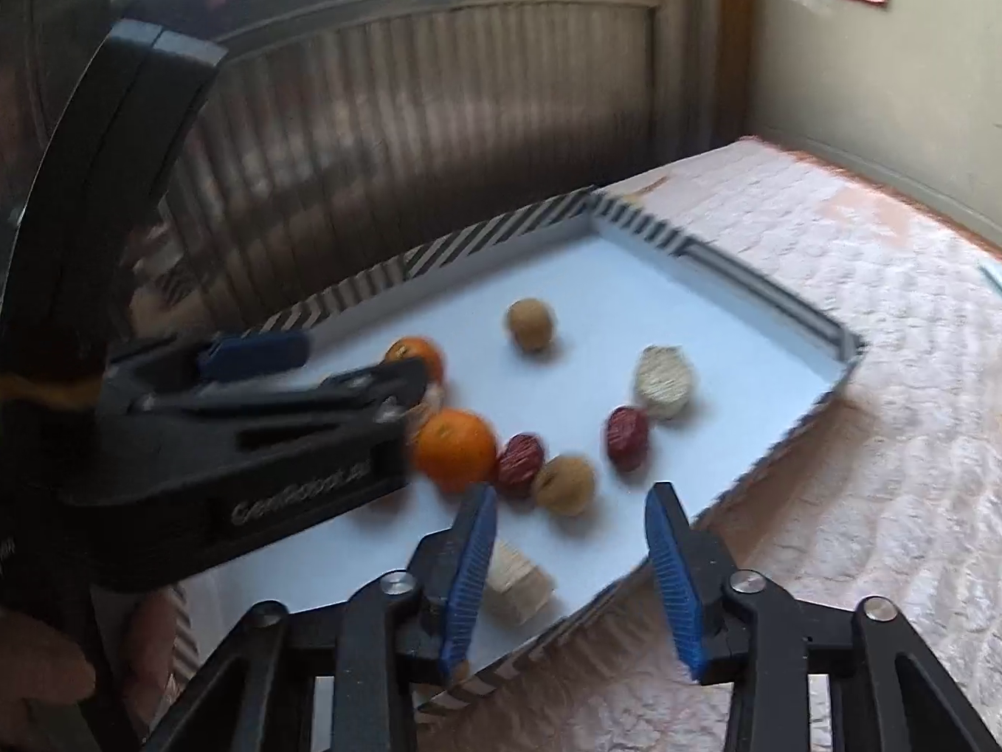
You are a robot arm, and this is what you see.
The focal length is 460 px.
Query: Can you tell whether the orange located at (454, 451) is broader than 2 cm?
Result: Yep
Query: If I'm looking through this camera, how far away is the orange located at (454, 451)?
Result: Roughly 171 mm
